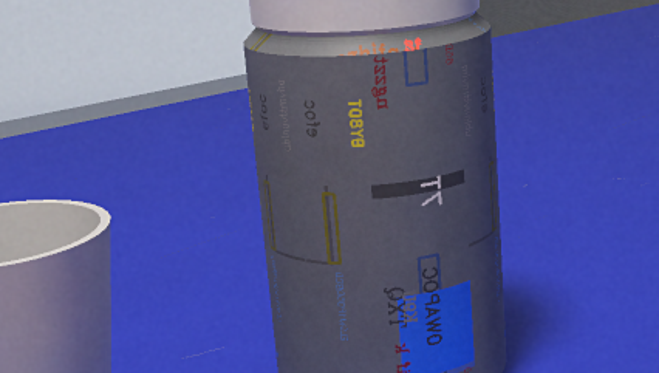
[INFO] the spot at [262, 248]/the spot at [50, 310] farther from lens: The spot at [262, 248].
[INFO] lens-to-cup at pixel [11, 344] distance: 37.6 centimeters.
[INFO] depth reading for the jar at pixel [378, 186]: 40.2 centimeters.
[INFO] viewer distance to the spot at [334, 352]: 42.3 centimeters.
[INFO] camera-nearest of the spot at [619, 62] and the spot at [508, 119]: The spot at [508, 119].
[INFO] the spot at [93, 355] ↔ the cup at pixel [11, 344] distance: 2.9 centimeters.
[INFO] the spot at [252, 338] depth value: 51.6 centimeters.
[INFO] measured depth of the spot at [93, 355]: 39.6 centimeters.
